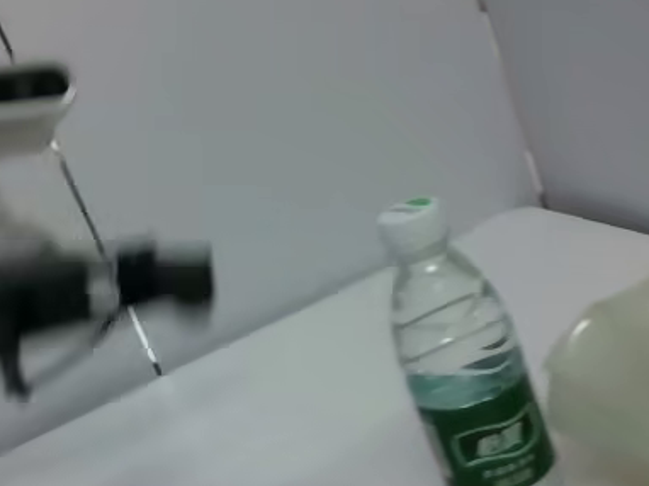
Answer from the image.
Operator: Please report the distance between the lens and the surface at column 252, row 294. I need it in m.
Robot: 0.945
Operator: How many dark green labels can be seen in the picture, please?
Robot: Just one
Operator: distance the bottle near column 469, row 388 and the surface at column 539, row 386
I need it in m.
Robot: 0.183
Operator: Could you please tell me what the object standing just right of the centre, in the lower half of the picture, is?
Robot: A plastic bottle
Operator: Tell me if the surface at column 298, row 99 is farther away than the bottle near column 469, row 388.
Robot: Yes.
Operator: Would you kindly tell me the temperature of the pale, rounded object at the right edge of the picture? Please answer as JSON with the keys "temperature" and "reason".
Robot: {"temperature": null, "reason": "The temperature can't be told from a photo."}
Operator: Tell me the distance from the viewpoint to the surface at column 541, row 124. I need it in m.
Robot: 0.950
